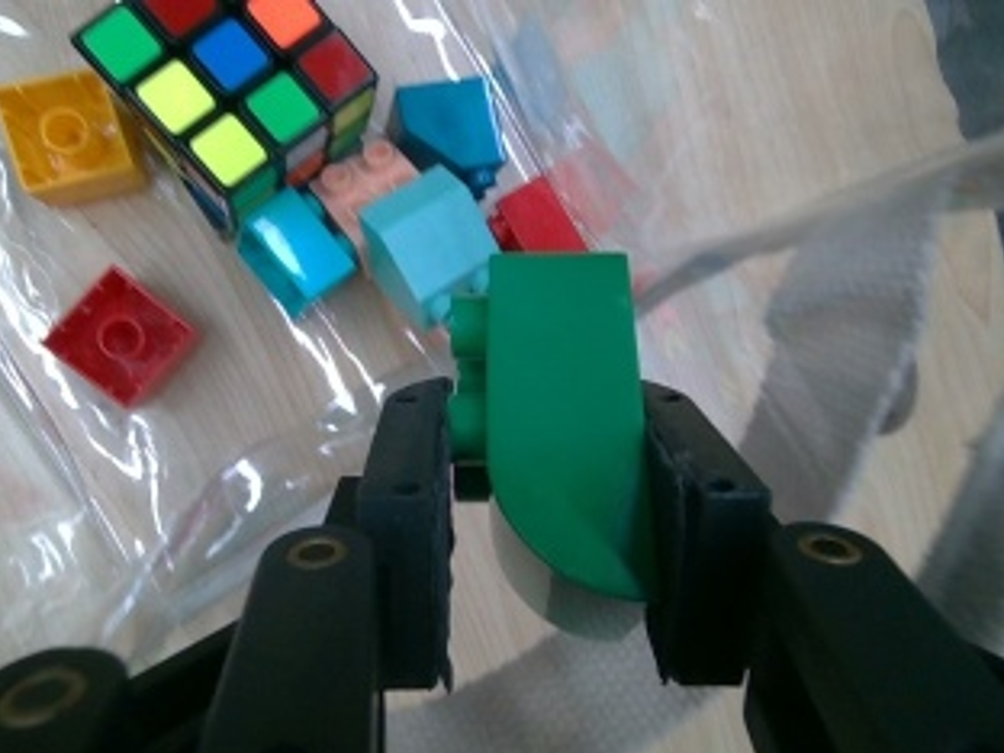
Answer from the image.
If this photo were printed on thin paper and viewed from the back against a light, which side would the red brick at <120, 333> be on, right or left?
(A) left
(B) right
B

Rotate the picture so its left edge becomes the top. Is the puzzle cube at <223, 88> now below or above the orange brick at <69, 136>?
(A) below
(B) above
A

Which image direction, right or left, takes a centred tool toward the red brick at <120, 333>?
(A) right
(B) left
B

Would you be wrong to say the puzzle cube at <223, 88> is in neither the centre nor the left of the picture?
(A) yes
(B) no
A

